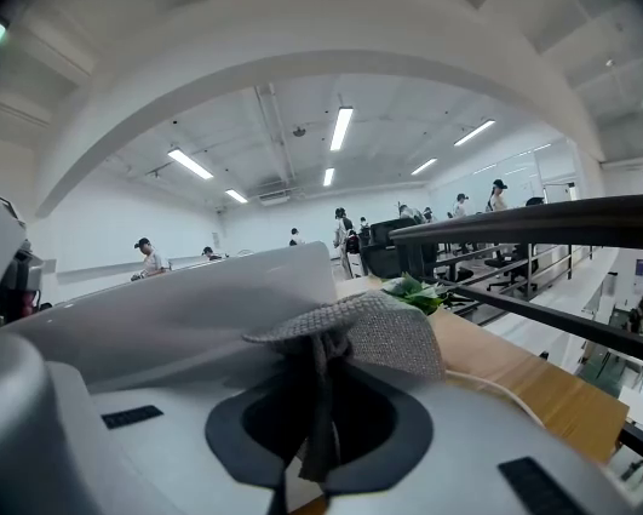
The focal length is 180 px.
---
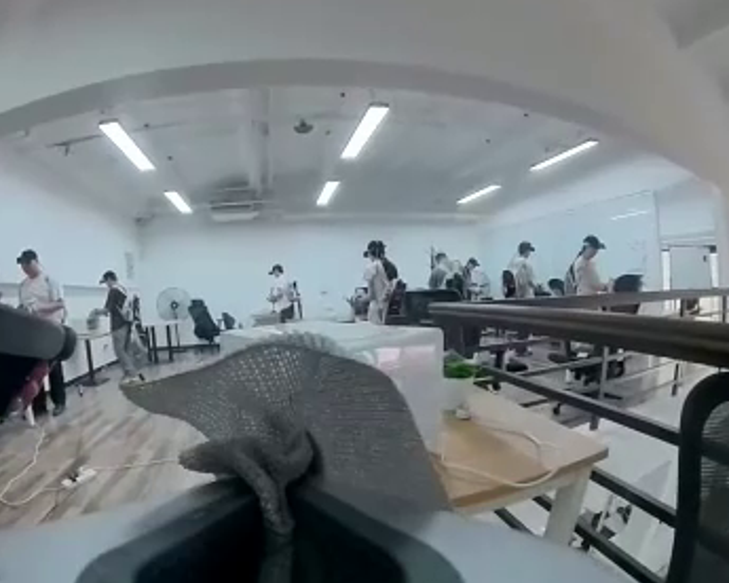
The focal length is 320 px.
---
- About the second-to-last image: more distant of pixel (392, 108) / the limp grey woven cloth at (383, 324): pixel (392, 108)
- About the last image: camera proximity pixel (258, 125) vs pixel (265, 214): pixel (258, 125)
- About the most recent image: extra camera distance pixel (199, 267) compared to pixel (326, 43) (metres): 4.00
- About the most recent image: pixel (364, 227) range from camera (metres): 6.17
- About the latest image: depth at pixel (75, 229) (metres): 3.39
